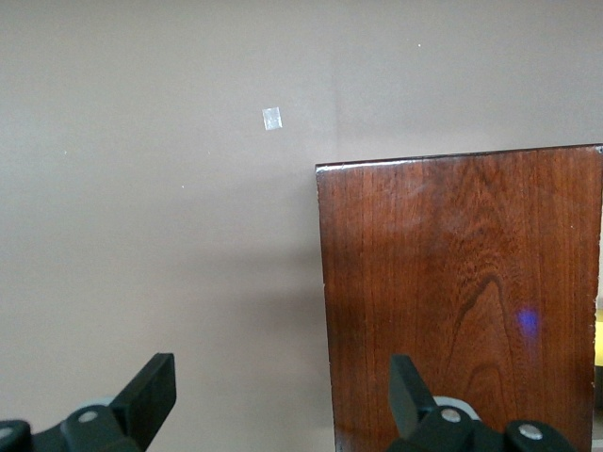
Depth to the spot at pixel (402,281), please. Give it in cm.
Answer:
about 34.8 centimeters
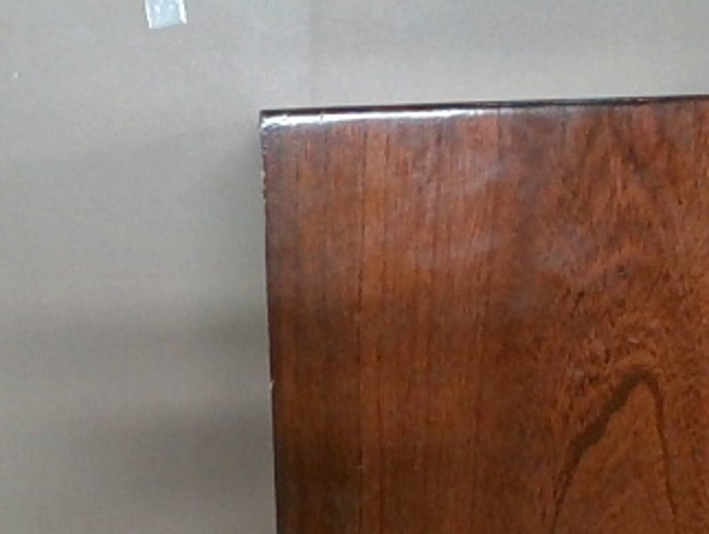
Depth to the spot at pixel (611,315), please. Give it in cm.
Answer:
about 37.0 centimeters
